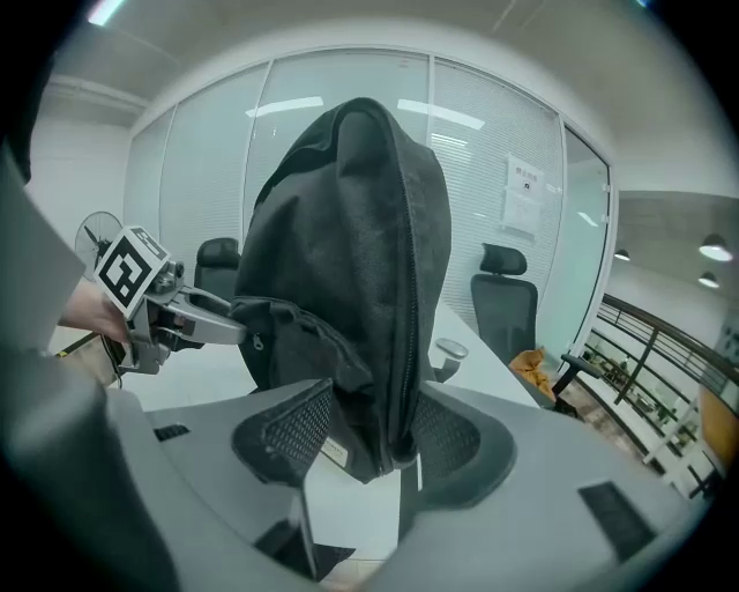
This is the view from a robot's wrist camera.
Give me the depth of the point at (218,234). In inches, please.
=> Approximately 36.3 inches
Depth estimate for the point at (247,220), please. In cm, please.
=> Approximately 90.1 centimeters
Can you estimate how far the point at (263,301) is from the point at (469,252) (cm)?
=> Approximately 108.1 centimeters
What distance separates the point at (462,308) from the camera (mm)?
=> Approximately 1054 millimeters
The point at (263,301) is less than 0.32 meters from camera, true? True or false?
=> True
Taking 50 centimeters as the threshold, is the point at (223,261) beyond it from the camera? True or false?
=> True
